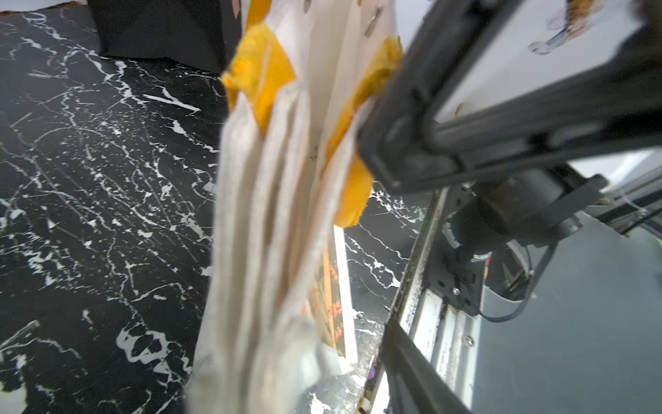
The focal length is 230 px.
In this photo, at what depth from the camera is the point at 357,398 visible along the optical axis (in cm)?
20.9

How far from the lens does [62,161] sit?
258mm

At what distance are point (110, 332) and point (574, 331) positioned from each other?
1.703 ft

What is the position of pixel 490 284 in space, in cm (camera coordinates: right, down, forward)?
(22.2, 10.3, 30.7)

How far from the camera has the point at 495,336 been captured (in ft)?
0.889

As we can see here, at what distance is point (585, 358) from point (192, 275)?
1.540 ft

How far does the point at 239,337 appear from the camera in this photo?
62 millimetres

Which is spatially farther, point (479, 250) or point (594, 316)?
point (594, 316)

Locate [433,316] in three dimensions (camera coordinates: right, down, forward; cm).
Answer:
(12.7, 12.4, 26.8)

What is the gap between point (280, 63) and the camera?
70 millimetres

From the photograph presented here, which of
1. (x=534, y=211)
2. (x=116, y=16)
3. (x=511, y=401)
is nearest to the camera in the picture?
(x=534, y=211)

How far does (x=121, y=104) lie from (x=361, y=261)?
0.384 m

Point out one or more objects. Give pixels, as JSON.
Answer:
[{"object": "yellow-handled canvas bag", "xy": [264, 233]}]

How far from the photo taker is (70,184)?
0.248m

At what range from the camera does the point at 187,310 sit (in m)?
0.213

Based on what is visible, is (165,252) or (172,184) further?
(172,184)

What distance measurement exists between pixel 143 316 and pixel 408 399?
0.755 ft

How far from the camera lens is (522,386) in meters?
0.249
